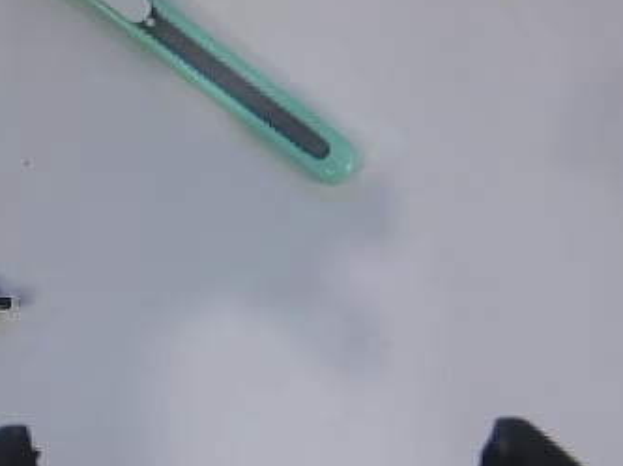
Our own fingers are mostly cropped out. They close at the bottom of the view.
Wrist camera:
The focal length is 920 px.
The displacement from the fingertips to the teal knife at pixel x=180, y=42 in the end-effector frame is 1.9 centimeters left, 1.7 centimeters up and 18.2 centimeters forward.
